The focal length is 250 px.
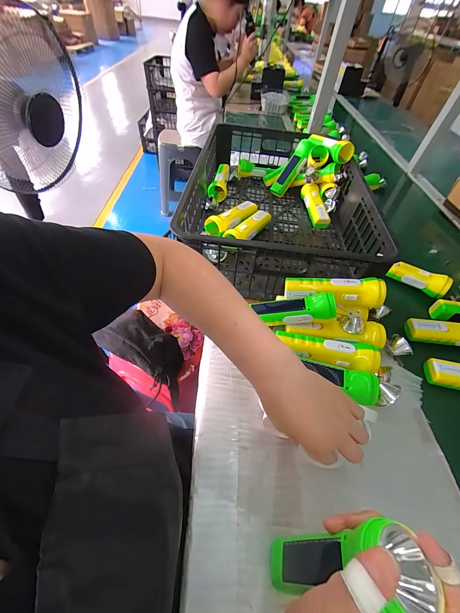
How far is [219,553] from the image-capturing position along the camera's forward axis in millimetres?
273

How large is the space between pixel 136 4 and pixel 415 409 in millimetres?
2551

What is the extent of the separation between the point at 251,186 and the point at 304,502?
0.739 meters

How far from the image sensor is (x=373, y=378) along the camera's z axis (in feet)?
1.175

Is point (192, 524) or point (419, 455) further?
point (419, 455)

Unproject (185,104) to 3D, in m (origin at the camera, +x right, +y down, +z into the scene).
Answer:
(-0.203, -0.923, 1.150)

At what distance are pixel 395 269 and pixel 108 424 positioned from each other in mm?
574

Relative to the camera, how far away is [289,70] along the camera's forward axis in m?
1.189

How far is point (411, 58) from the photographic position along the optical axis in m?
1.173

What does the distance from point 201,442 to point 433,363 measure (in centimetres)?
37.5

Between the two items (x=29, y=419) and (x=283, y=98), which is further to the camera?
(x=283, y=98)

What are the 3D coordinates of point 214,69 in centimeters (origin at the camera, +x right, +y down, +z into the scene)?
(-6.1, -89.9, 95.7)

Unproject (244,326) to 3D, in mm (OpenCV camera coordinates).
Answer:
(16, 22, 278)

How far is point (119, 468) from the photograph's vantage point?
182 mm

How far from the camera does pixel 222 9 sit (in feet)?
2.269

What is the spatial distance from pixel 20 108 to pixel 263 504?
86.7cm

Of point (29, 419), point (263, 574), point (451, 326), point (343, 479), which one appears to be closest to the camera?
point (29, 419)

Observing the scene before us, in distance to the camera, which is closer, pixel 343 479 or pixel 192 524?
pixel 192 524

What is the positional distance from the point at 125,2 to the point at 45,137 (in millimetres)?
1774

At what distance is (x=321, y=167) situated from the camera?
0.633m

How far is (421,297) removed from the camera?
1.685 feet

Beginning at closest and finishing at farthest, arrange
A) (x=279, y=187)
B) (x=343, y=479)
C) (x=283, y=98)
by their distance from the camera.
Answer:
(x=343, y=479) → (x=279, y=187) → (x=283, y=98)

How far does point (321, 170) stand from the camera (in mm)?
631
